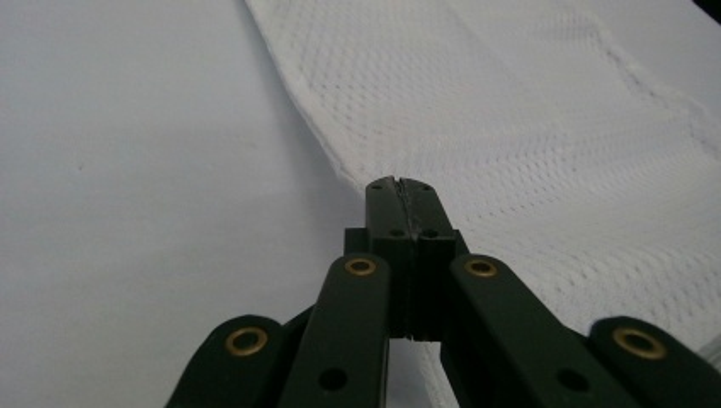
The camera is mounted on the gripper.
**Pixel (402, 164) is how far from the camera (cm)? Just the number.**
17.4

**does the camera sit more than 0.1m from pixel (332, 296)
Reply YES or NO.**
NO

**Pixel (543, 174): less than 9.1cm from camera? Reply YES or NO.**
NO

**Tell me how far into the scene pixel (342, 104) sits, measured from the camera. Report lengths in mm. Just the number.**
184

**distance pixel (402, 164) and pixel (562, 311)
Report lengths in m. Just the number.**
0.093

